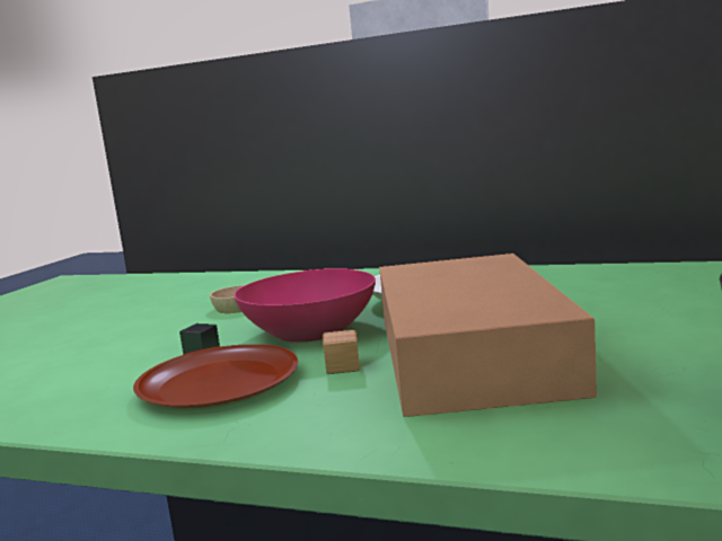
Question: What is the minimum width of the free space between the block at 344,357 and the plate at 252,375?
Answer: About 2.3 centimeters

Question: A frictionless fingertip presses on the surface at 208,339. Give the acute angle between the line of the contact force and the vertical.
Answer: About 90 degrees

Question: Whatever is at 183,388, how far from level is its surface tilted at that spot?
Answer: About 0 degrees

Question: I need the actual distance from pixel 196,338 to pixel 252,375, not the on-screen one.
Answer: About 9.7 centimeters

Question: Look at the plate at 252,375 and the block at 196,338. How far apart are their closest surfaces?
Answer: About 1.1 centimeters

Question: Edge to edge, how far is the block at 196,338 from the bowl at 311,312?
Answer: About 2.7 centimeters

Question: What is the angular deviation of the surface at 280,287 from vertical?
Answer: About 26 degrees

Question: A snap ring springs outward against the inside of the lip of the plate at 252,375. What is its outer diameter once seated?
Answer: About 13.0 centimeters

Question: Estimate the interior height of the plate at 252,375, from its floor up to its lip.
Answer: About 0.9 centimeters

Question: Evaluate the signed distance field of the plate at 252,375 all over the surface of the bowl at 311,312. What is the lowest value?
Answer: About 2.0 centimeters

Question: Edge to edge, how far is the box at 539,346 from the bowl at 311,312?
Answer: About 0.5 centimeters

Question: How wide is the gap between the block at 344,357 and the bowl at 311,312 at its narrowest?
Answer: About 3.6 centimeters

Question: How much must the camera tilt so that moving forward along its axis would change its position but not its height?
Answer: About 12 degrees

